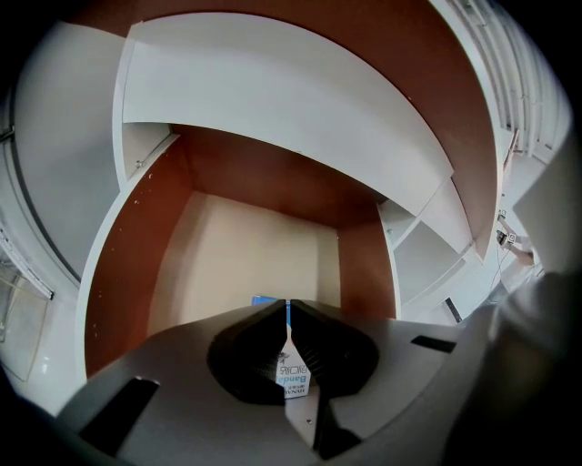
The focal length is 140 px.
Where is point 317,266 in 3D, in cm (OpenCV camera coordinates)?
(4.5, 5.3, 21.6)

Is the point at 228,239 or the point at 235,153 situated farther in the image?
the point at 228,239

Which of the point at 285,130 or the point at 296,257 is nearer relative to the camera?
the point at 285,130

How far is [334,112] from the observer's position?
6.8 centimetres

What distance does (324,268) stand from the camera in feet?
0.712

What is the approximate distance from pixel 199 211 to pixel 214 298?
0.417 feet

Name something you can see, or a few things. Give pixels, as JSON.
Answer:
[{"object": "small blue-and-white printed box", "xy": [293, 375]}]

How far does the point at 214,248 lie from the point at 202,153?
12.6cm

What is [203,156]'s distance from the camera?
0.147m

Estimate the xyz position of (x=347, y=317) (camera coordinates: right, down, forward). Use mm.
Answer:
(32, 46, 66)

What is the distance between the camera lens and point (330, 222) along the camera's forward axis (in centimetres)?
24.8

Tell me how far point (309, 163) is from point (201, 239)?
0.174 m

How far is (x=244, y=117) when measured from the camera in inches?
2.58

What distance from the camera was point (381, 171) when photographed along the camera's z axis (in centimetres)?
9.7

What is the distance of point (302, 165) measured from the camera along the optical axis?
15.9 centimetres

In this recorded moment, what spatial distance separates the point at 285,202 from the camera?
21.5 cm

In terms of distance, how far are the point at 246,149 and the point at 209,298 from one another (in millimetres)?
186

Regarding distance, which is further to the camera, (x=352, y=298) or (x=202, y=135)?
(x=352, y=298)
